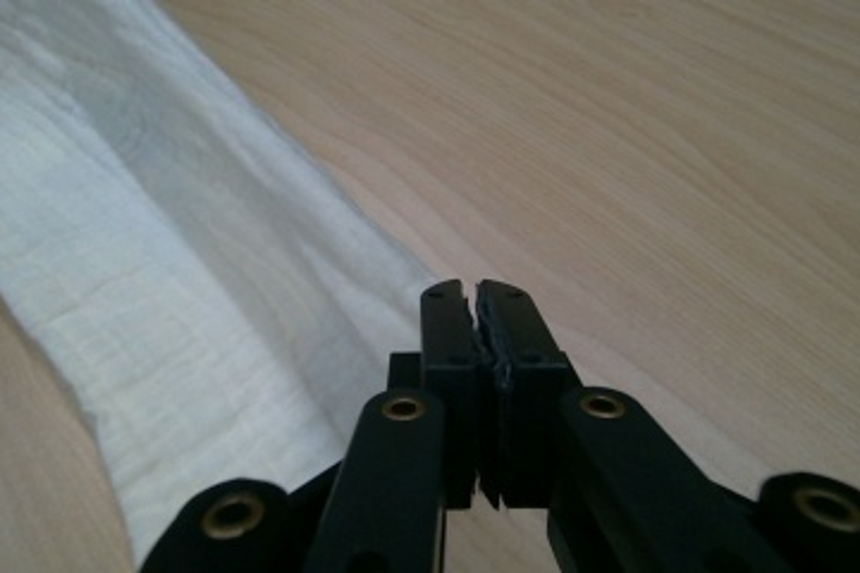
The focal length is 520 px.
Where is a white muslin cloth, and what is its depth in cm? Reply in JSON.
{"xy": [206, 290], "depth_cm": 18.5}
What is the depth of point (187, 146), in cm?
22.0
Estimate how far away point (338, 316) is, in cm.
17.8
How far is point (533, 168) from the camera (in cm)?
21.6
